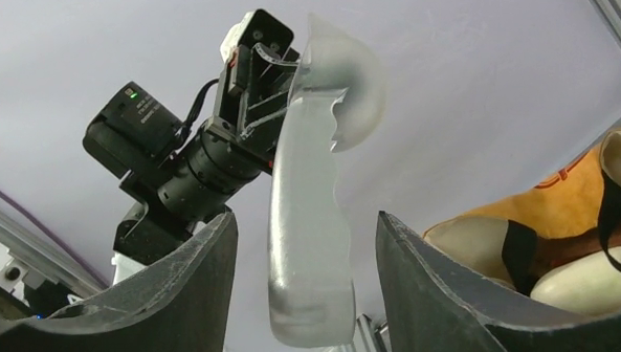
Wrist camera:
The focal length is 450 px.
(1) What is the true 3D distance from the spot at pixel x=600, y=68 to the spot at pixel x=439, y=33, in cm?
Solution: Approximately 32.6 cm
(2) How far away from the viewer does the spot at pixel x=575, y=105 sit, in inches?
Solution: Approximately 33.4 in
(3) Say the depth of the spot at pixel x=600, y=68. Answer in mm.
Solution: Approximately 828 mm
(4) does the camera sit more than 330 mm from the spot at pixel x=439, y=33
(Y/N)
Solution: Y
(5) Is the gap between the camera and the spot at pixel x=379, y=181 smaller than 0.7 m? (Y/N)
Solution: N
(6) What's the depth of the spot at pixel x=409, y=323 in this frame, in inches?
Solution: Approximately 3.9 in
